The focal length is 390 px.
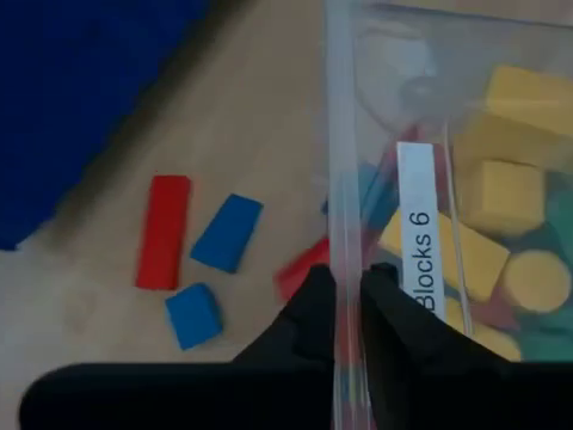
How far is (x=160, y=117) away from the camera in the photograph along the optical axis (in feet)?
1.12

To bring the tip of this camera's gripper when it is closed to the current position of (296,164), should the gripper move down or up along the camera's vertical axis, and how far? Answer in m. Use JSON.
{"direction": "up", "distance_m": 0.060}

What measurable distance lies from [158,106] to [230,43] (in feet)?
0.28

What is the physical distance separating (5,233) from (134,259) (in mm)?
82

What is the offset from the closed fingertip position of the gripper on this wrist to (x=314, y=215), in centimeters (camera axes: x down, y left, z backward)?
(-2.0, -0.4, -18.1)

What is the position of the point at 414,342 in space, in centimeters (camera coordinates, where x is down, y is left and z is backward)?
(2.2, -2.2, -6.4)

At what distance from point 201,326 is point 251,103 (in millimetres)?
184

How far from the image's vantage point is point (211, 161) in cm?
31.9

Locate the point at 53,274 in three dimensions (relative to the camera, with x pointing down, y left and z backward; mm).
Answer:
(46, 182, -312)

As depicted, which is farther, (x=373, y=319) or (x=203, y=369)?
(x=373, y=319)

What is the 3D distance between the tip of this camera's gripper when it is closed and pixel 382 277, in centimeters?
1.3

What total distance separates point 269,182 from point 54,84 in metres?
0.15

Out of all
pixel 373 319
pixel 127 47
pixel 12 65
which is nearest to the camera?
pixel 373 319

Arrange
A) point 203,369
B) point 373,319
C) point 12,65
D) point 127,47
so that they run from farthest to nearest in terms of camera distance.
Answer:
1. point 127,47
2. point 12,65
3. point 373,319
4. point 203,369

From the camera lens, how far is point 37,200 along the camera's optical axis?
0.888 ft

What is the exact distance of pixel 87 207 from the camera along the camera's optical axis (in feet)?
1.07

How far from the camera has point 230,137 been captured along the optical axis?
0.32 m

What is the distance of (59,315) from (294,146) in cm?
22.1

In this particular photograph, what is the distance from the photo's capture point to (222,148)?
1.053 ft

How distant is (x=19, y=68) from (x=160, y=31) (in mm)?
106

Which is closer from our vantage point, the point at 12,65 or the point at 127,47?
the point at 12,65

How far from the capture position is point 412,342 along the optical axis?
0.06 meters

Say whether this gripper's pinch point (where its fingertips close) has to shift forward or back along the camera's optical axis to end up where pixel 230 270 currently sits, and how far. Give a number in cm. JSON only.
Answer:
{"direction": "forward", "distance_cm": 17.9}

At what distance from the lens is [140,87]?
11.93 inches

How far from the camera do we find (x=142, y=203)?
0.32m

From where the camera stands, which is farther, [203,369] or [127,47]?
[127,47]

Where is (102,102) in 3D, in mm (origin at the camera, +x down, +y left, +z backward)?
(-79, 129, -279)
